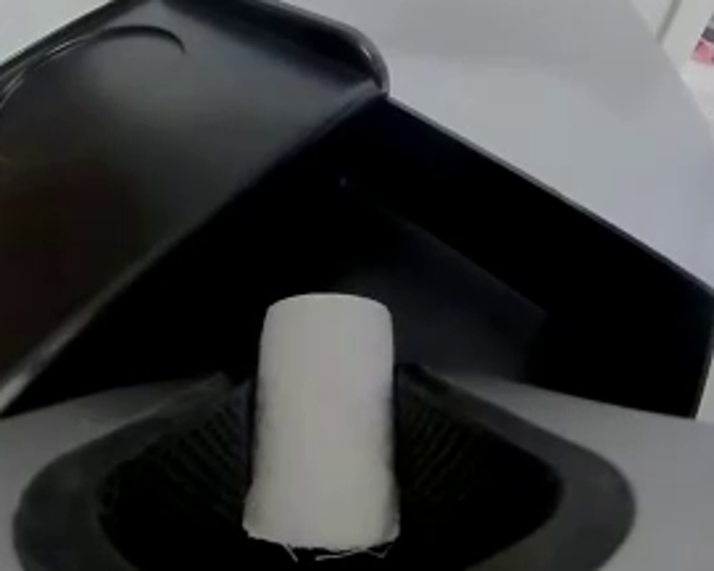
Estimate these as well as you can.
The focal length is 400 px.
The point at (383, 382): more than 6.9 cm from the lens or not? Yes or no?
yes
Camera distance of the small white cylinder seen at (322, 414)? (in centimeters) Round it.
10 cm
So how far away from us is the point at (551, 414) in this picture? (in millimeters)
70 mm
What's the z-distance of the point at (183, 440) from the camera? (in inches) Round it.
3 in
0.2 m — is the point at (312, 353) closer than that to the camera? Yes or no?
yes
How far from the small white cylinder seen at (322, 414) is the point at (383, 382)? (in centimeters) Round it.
2 cm
